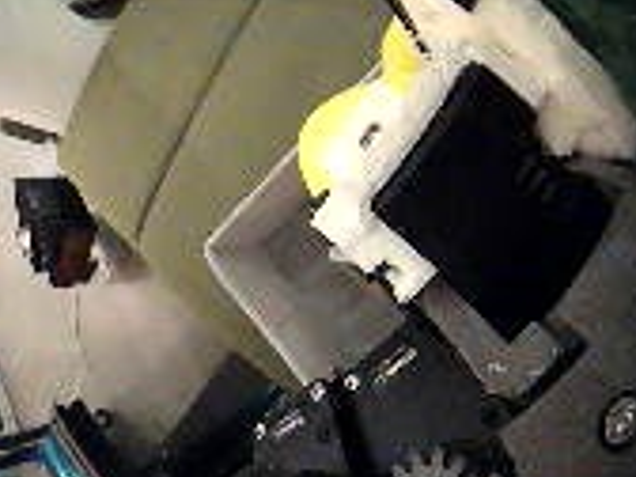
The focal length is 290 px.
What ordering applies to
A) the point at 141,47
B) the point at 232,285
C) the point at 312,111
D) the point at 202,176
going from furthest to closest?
1. the point at 141,47
2. the point at 202,176
3. the point at 312,111
4. the point at 232,285

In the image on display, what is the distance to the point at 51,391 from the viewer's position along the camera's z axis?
4.362 ft

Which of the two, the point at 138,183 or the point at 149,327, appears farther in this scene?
the point at 149,327

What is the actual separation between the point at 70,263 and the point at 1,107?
2.285 ft

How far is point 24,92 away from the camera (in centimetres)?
59.0

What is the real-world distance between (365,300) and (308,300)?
0.267 feet

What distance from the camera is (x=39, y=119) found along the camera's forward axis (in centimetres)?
70.0

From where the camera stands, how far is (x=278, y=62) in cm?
46.3

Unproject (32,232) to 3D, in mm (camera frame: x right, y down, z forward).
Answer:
(-1083, -4, 736)

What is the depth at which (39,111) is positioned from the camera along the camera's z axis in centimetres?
68.7

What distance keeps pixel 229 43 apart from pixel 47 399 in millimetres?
2642

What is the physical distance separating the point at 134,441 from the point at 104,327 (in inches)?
25.50

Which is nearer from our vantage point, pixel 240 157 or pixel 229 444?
pixel 229 444

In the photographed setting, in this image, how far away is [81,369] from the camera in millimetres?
1219

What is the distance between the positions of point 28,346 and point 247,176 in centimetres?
256.5

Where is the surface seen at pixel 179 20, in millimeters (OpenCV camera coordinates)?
(-309, -549, 530)

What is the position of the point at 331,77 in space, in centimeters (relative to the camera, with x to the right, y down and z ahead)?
(3.4, -26.4, 43.9)

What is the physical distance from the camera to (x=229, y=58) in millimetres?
489

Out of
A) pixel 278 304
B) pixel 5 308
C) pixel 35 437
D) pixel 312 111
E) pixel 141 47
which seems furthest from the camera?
pixel 5 308

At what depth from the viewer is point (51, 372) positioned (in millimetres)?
1326

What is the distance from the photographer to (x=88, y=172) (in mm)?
600

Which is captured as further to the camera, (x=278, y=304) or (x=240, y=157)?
(x=240, y=157)

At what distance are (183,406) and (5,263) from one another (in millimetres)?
2427
